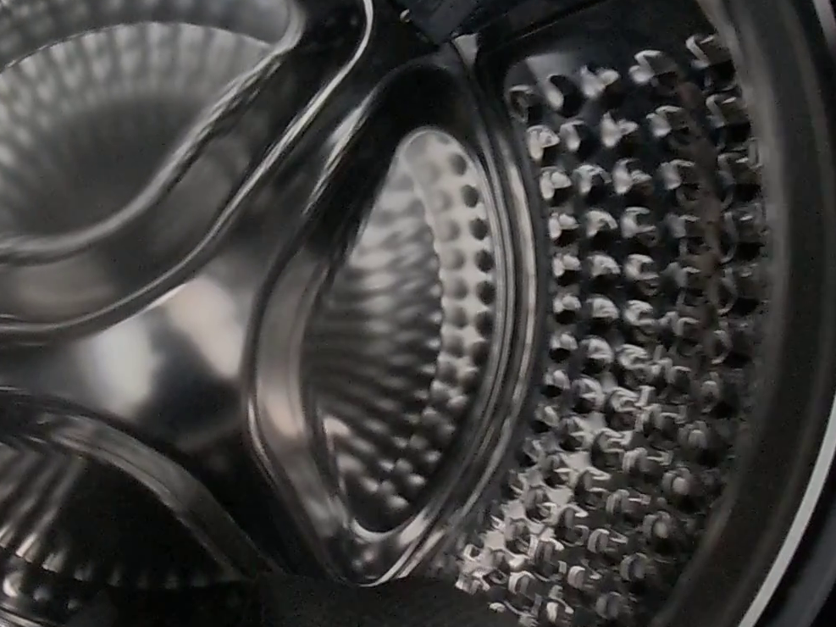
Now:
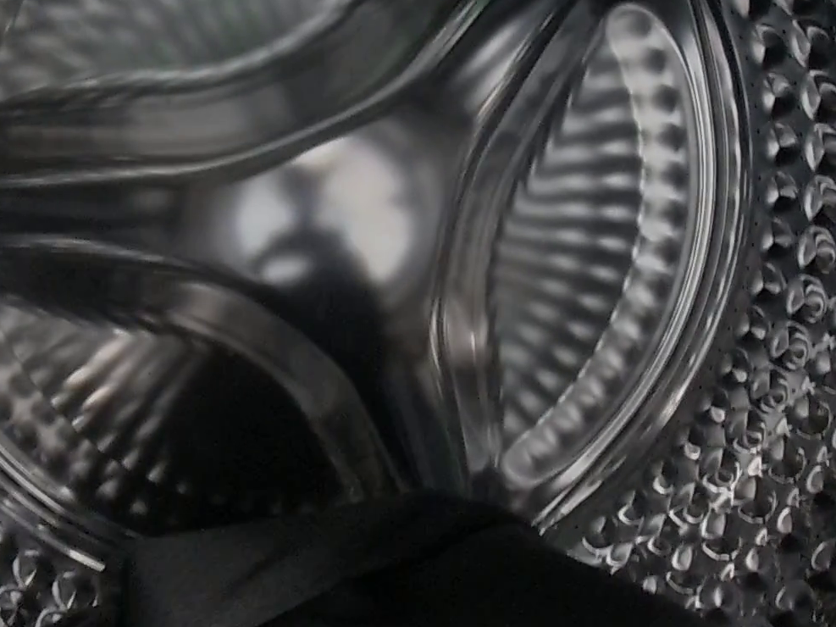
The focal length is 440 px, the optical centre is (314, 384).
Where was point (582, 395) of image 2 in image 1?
[417, 454]
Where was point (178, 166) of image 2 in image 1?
[46, 323]
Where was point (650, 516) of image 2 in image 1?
[487, 551]
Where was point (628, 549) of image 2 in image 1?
[473, 582]
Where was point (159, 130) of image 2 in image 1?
[28, 289]
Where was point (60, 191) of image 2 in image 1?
out of view
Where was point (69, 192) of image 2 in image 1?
out of view
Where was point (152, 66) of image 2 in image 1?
[19, 234]
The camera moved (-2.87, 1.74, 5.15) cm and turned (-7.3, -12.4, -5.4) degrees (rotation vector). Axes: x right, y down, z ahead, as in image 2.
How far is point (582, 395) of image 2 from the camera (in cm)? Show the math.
In image 1: (417, 454)
Lens distortion: too large to triangulate
Depth by eye ≈ 24.7 cm
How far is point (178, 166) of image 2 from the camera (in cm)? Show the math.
In image 1: (46, 323)
Lens distortion: too large to triangulate
Depth by eye ≈ 15.8 cm
